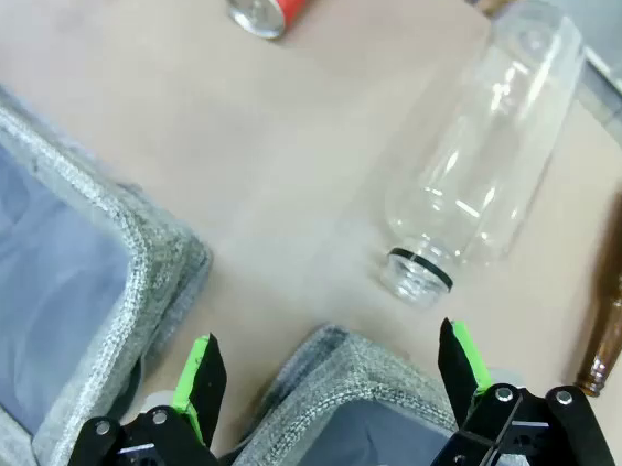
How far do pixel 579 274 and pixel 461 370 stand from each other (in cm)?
24.3

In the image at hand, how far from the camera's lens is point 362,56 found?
0.280 meters

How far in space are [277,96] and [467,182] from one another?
0.148 m

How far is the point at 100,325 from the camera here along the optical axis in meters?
0.226

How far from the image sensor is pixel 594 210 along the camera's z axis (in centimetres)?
29.1

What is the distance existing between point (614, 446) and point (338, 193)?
0.360 metres

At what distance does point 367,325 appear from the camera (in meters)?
0.256

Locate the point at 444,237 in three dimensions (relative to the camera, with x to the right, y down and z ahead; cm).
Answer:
(9.3, 0.3, 27.0)

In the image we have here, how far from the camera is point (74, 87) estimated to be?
0.826 ft

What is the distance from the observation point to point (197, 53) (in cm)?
26.5

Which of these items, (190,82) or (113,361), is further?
(190,82)

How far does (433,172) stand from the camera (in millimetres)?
275

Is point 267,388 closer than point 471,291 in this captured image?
Yes

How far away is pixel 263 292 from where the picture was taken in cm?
25.1

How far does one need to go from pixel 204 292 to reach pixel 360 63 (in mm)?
195

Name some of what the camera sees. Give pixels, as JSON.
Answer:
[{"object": "brown glass bottle", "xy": [621, 277]}, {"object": "clear plastic bottle", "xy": [492, 159]}]

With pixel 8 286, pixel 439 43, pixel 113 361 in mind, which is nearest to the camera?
pixel 113 361

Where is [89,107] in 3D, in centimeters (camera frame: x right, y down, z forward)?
(-16.0, -9.2, 25.2)
